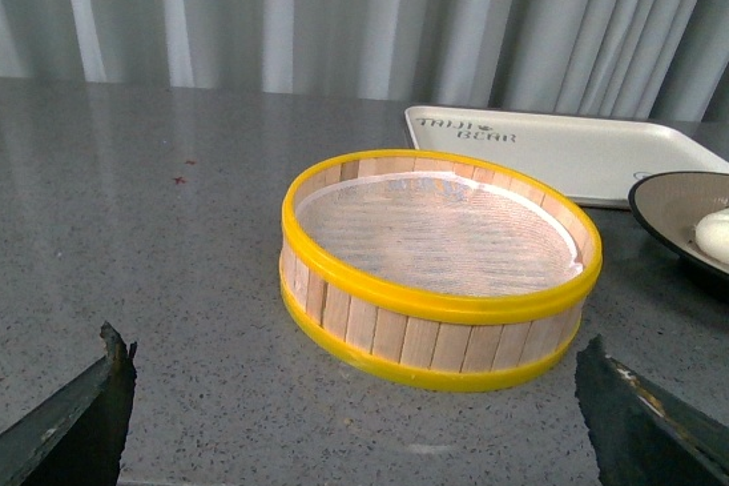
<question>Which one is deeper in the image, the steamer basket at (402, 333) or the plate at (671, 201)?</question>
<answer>Looks like the plate.</answer>
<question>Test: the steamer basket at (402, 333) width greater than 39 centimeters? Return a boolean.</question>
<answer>False</answer>
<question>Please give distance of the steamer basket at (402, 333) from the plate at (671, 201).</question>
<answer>33.5 centimeters</answer>
